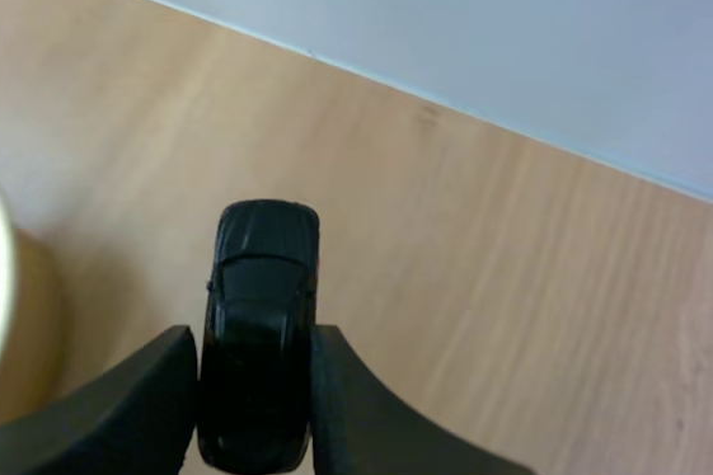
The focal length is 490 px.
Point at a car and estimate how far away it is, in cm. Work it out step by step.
Location: (253, 380)
Edge pixels: (205, 334), (309, 340)
Size in the image = sqrt((309 - 205)^2 + (340 - 334)^2) = 104 px
Real size ≈ 2.4 cm
Distance = focal length * real size / size in the image = 490 * 2.4 / 104 = 11.3 cm
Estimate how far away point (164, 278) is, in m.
0.23
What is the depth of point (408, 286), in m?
0.22
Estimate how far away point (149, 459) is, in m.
0.09
